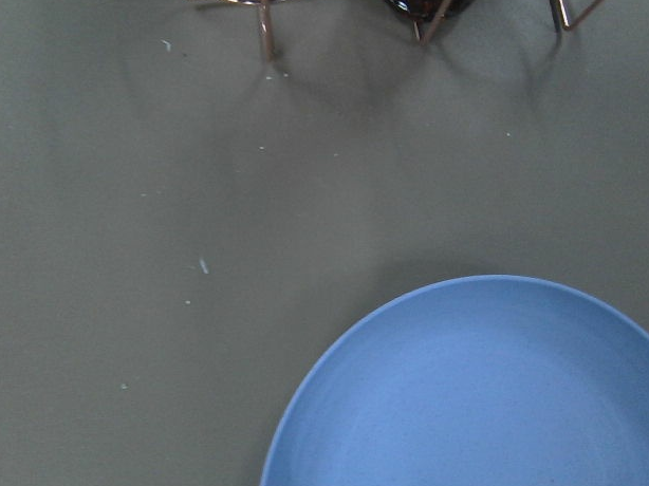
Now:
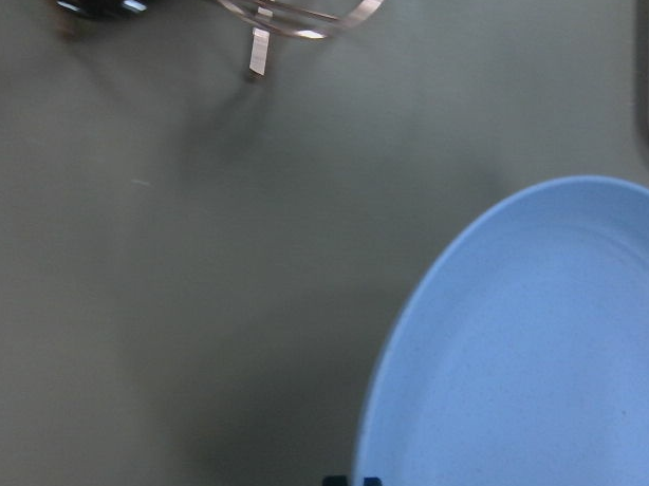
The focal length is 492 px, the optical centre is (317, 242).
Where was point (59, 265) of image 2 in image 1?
[437, 215]
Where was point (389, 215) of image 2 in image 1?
out of view
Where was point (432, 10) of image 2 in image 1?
out of view
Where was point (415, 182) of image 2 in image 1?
out of view
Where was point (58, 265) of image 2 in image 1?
[436, 216]
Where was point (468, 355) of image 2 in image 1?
out of view
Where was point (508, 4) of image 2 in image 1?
out of view
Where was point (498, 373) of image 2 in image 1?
out of view
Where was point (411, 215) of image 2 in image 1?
out of view
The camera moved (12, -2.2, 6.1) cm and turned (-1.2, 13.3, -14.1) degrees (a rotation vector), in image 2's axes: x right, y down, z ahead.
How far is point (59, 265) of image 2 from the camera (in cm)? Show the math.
Same point in image 1: (437, 215)
Lens distortion: small
Corrected for the turn = (437, 215) rotated by (1.2, -13.3, 14.1) degrees = (326, 221)
Parallax in x = 326 − 59 = 267 px
Pixels from centre = 326 − 317 = 9 px
Depth = (focal length × move right − pixels from centre × move ahead) ÷ parallax = (492 × 12 − 9 × 6.1) ÷ 267 = (5904 − 54.9) ÷ 267 = 5849.1 ÷ 267 = 21.9 cm
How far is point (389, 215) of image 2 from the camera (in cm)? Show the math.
Same point in image 1: out of view, so can't triangulate
Estimated depth ≈ 26.9 cm
